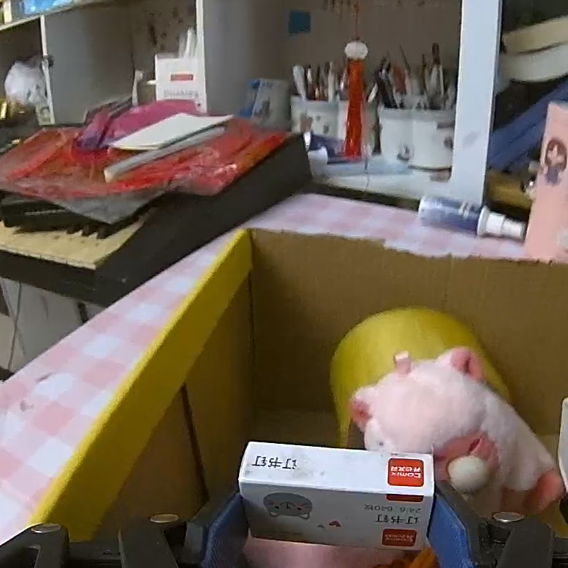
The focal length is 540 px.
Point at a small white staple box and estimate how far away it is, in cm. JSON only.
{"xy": [300, 492], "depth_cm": 14.0}
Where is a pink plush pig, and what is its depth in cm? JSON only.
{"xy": [433, 407], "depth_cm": 19.1}
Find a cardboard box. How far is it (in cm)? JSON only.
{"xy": [239, 367], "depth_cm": 28.8}
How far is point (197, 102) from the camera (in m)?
0.766
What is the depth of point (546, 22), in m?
0.505
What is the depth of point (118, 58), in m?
0.968
